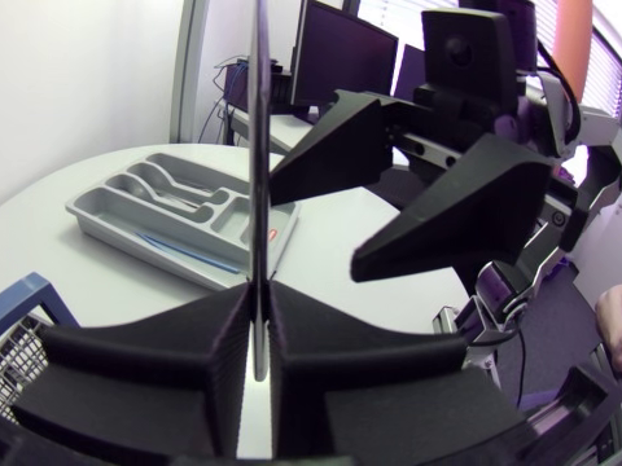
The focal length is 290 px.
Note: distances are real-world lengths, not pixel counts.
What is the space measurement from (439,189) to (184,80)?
0.845 meters

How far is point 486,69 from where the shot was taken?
105mm

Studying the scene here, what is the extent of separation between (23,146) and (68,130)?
0.158m

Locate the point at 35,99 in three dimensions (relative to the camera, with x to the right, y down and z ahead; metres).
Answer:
(-0.608, -0.297, 0.386)

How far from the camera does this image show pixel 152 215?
428mm

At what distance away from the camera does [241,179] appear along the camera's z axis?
1.918ft

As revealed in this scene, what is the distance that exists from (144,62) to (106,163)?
0.449 meters

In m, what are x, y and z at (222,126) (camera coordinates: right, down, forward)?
(-0.449, -0.553, 1.395)

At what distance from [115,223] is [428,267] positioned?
1.699 feet

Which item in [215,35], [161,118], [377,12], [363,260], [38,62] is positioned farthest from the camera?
[377,12]

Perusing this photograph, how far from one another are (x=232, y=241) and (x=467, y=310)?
1.214 feet

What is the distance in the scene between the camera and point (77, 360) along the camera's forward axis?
3.2cm

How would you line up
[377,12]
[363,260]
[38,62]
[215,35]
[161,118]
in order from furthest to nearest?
[377,12] > [215,35] > [161,118] > [38,62] > [363,260]

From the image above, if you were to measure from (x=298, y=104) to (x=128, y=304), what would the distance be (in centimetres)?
100.2

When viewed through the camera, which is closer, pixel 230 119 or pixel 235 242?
pixel 235 242

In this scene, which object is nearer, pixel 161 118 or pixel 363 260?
pixel 363 260

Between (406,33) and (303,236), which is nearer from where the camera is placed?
(303,236)

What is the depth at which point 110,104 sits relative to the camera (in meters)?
0.677

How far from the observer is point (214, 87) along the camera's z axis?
4.444 feet

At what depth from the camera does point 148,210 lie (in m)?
0.426

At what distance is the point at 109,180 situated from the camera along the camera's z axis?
44.7 centimetres

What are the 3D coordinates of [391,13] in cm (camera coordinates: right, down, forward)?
(73.0, -170.4, 180.1)

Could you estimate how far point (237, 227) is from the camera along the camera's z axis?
51.1 centimetres
